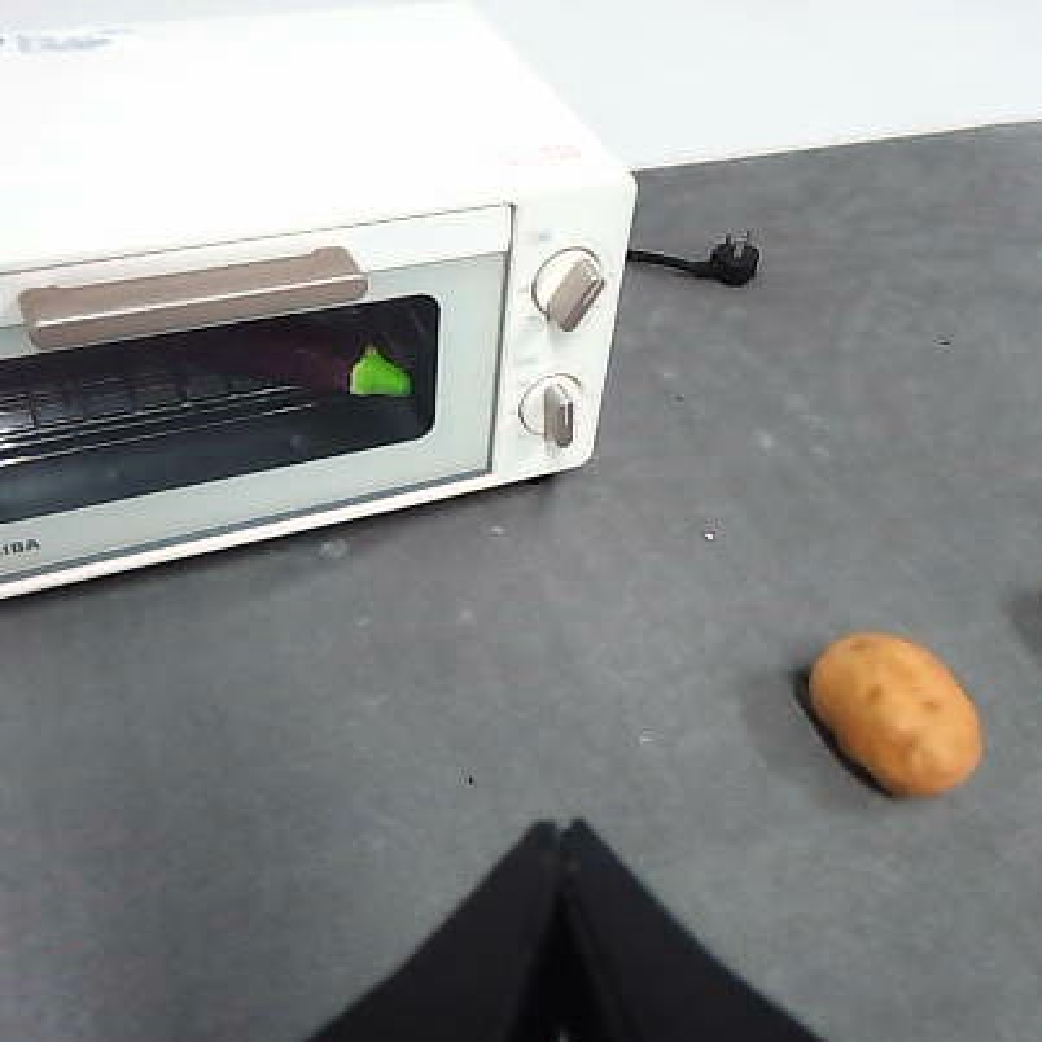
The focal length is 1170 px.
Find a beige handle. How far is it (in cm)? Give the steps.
Position in the image: (322, 278)
Endpoints: (26, 321), (360, 274)
Span in pixels = √((360 - 26)² + (321 - 274)²) = 337 px
Physical span ≈ 13.1 cm
Distance from the camera = focal length · physical span / span in pixels = 1170 · 13.1 / 337 = 45.5 cm
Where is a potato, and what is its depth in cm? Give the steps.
Position in the image: (898, 714)
Endpoints: (830, 646), (962, 778)
Span in pixels = √((962 - 830)² + (778 - 646)²) = 187 px
Physical span ≈ 8.9 cm
Distance from the camera = focal length · physical span / span in pixels = 1170 · 8.9 / 187 = 55.7 cm
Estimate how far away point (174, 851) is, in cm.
51.8
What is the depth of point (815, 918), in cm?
53.2
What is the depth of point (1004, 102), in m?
1.11
